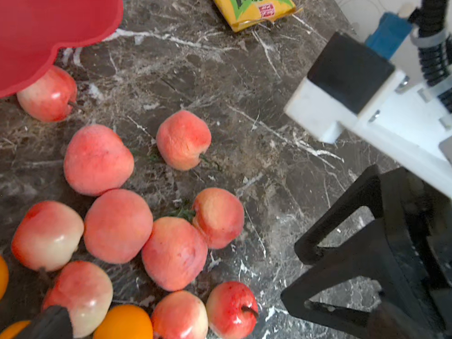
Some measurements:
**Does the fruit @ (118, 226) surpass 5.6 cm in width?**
nope

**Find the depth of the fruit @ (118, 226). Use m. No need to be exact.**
Maybe 0.18 m.

